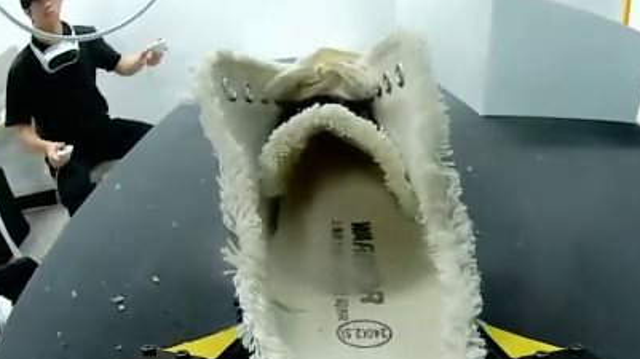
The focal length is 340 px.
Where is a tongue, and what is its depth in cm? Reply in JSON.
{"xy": [323, 120], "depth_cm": 11.7}
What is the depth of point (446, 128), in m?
0.11
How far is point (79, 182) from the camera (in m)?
0.87
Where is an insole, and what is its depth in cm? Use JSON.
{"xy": [355, 295], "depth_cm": 11.9}
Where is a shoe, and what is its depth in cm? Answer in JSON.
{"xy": [348, 252], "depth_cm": 13.9}
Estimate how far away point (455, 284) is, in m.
0.09
